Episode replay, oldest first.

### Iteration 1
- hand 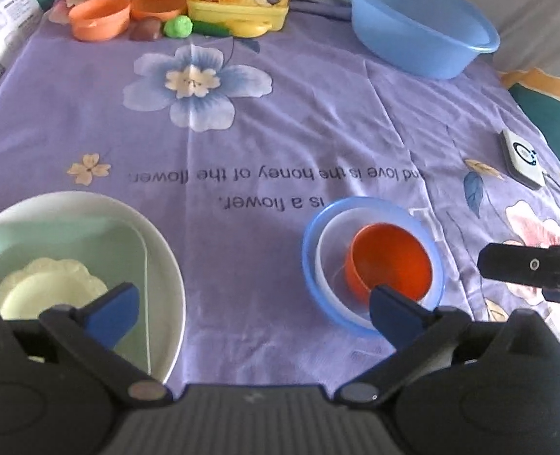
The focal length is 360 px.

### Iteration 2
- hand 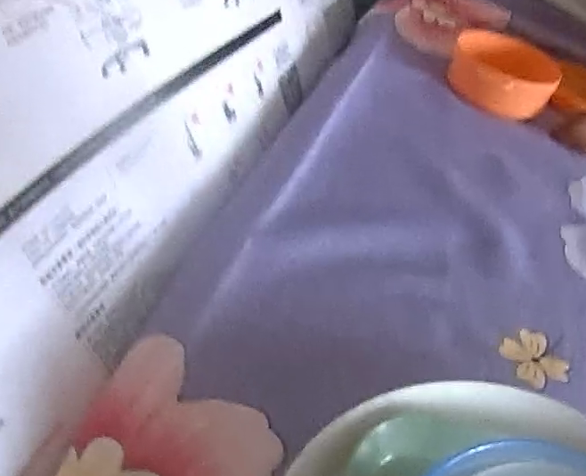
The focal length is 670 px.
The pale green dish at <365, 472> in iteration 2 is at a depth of 9.6 inches.
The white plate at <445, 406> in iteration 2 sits 10.5 inches from the camera.
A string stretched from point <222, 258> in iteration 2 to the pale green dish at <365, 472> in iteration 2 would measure 5.5 inches.
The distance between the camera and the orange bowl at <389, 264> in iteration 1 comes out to 10.2 inches.
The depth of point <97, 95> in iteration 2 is 13.0 inches.
